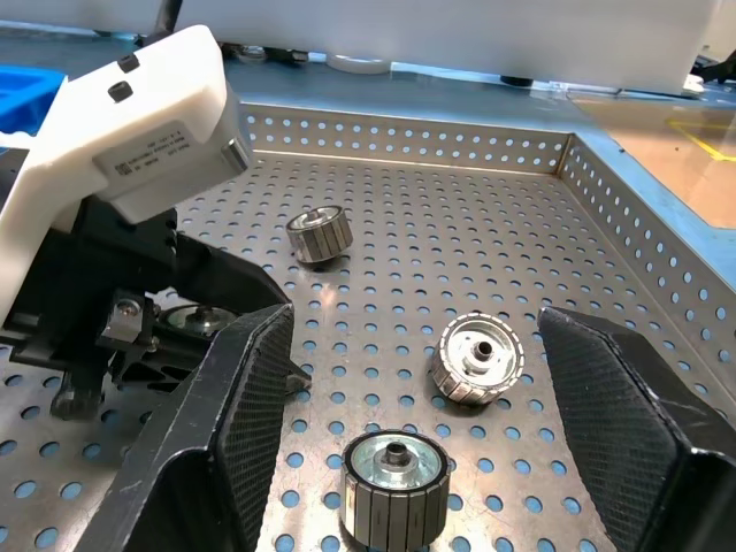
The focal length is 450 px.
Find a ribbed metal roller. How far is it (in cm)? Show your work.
Pixel: (320, 235)
Opposite edges: (291, 243), (348, 224)
Apparent size = √((348 - 291)² + (243 - 224)²) = 60 px
Physical size ≈ 3.4 cm
Distance from the camera = focal length × physical size / apparent size = 450 × 3.4 / 60 = 25.5 cm
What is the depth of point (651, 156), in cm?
46.2
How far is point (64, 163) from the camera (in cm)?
10.0
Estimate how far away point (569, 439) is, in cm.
8.8
